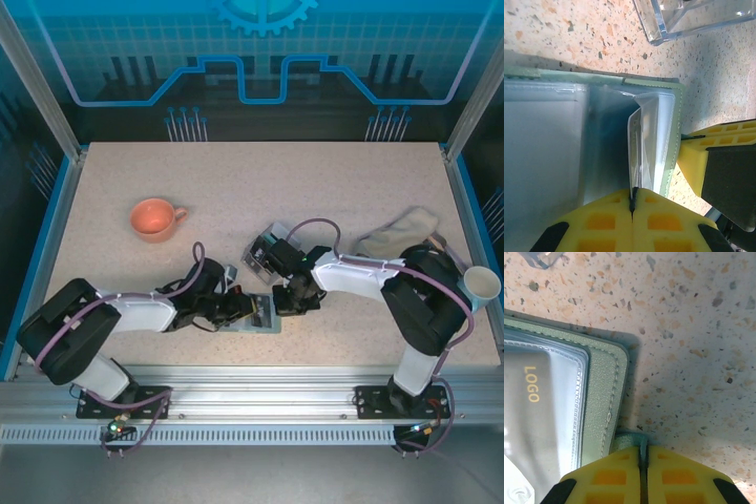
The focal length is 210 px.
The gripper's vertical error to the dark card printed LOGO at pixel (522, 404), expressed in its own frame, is 24 mm up.
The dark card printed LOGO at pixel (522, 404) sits 87 mm from the camera.
